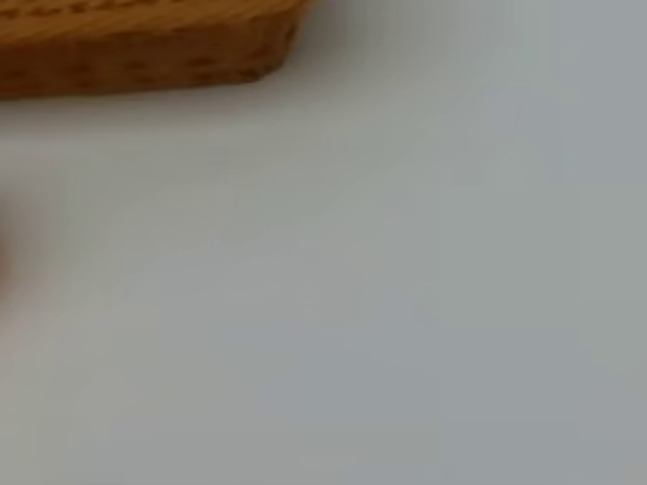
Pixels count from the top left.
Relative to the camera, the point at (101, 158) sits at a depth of 521 millimeters.
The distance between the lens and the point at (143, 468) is 431 millimeters.
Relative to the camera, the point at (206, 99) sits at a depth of 539 millimeters.
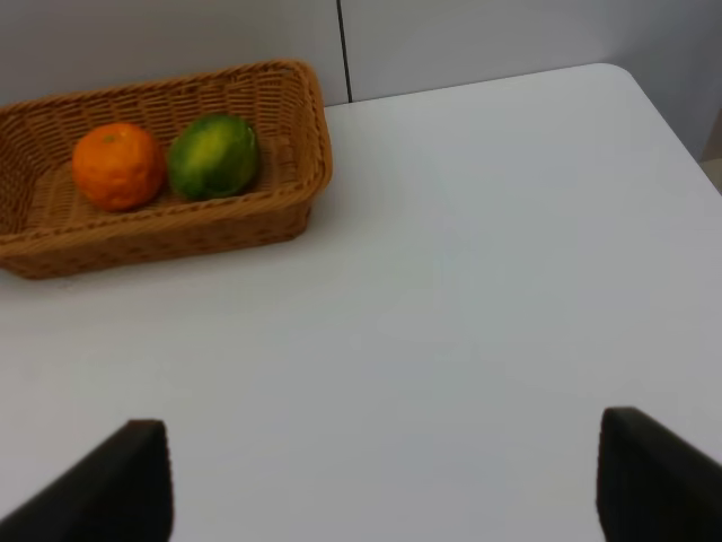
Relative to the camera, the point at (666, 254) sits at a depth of 492 millimeters.
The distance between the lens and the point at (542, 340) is 452 millimeters.
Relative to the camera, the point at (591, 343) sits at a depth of 447 millimeters.
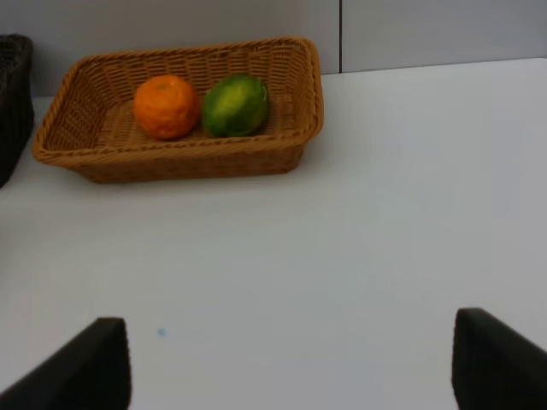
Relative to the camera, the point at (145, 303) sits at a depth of 451 millimeters.
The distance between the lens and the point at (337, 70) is 657 millimeters.
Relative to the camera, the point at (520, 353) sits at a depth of 94 millimeters.
